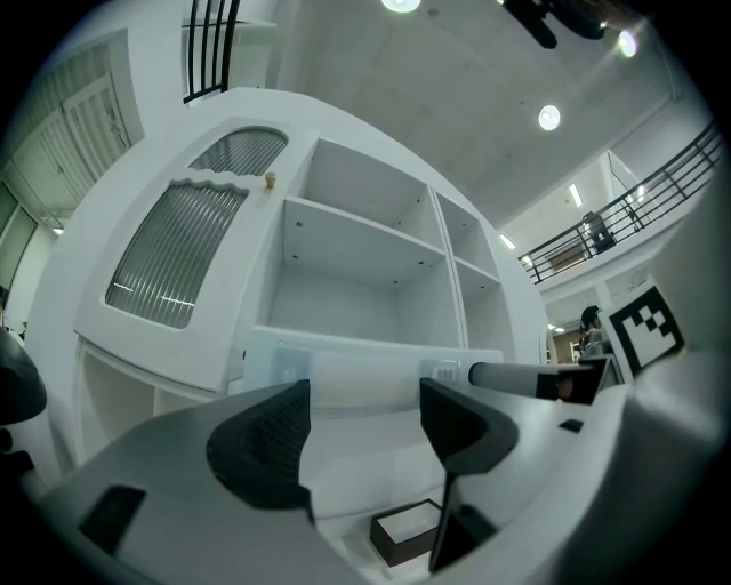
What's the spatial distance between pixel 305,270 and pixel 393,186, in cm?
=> Around 42.9 cm.
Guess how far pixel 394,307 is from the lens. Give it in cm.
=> The depth is 58.9 cm.
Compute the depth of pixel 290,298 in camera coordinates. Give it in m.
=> Depth: 0.462 m.
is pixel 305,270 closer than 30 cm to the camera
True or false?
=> False
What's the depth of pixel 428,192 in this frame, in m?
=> It's about 0.527 m away.
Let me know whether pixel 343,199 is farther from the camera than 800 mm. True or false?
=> False
